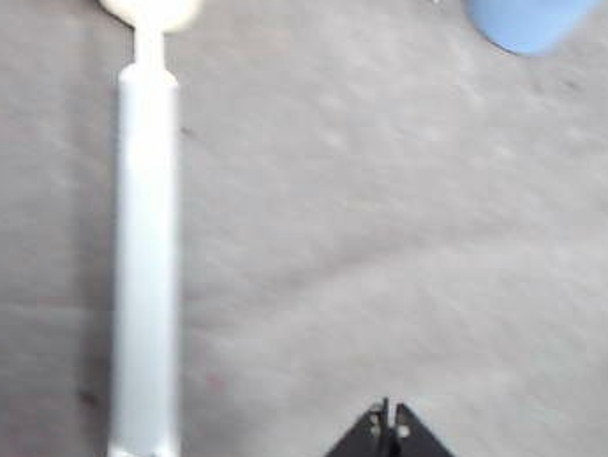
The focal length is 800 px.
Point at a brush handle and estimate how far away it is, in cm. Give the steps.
Pixel: (147, 295)
Endpoints: (115, 283), (177, 283)
Apparent size = 177 − 115 = 62 px
True size ≈ 2.1 cm
Distance = focal length × true size / apparent size = 800 × 2.1 / 62 = 27.1 cm
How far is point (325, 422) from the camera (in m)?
0.297
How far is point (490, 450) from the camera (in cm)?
31.6
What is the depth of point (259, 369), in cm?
29.8
